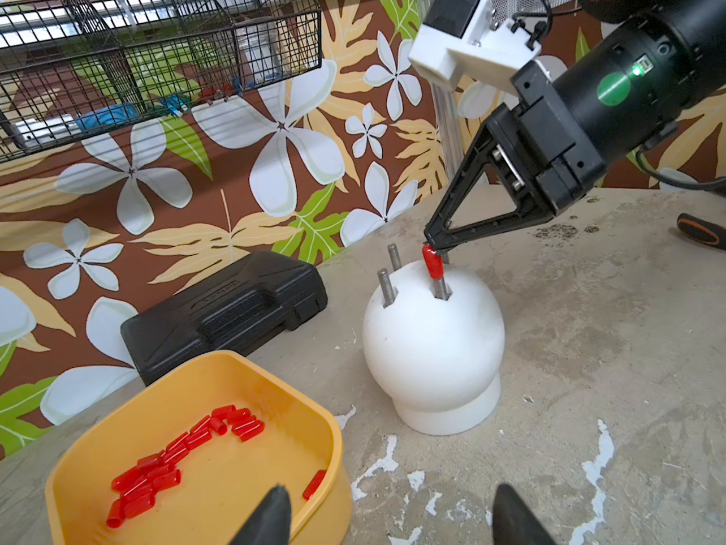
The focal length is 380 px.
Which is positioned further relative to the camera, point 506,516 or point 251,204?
point 251,204

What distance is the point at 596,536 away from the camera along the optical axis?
0.682 ft

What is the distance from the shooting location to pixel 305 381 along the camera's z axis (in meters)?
0.418

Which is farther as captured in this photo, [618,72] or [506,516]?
[618,72]

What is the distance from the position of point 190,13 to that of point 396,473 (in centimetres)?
57.4

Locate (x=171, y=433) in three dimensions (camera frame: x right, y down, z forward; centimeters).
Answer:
(-18.8, 15.0, 38.6)

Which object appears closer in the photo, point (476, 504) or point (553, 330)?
point (476, 504)

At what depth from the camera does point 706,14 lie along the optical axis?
16.9 cm

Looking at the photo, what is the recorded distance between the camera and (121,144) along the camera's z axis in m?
0.537

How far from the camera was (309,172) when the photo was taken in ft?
2.294

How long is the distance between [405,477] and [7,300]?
1.703 feet

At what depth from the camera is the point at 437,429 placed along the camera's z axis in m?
0.298

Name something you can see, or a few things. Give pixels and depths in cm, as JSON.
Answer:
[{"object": "protruding screw", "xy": [441, 288], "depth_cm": 27.1}, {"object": "white dome", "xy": [433, 340], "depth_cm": 26.5}]

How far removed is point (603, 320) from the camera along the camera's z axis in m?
0.350

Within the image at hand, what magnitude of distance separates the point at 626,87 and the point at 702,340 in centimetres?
23.5

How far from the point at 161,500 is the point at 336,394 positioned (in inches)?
6.69

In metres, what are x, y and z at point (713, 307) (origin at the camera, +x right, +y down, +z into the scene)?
(0.320, 0.030, 0.319)

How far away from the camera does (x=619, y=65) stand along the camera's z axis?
0.187 metres
